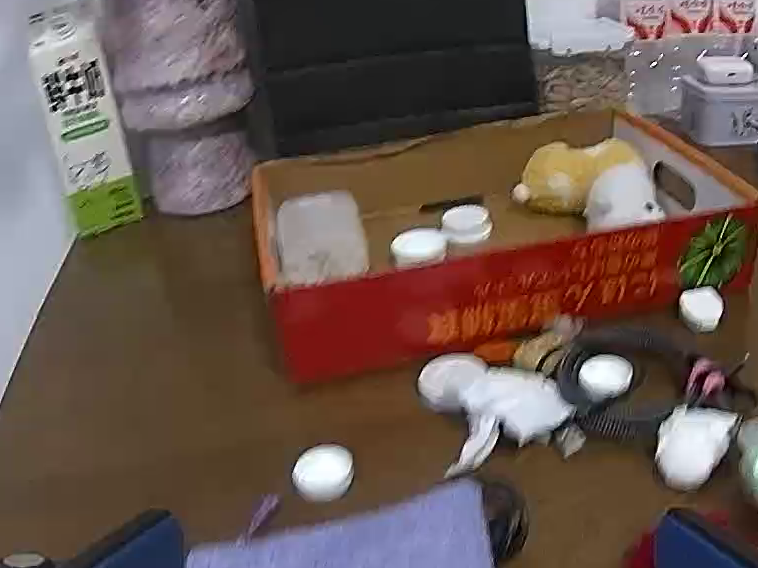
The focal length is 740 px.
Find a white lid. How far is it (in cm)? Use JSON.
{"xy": [323, 471], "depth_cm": 37.5}
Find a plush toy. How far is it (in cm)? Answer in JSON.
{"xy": [592, 177], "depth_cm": 57.5}
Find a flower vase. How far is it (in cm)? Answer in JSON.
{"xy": [184, 86], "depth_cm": 62.5}
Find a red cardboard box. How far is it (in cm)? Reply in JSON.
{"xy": [507, 289], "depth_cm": 44.2}
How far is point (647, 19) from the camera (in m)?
0.731
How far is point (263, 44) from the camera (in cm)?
63.2
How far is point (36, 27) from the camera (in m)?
0.603
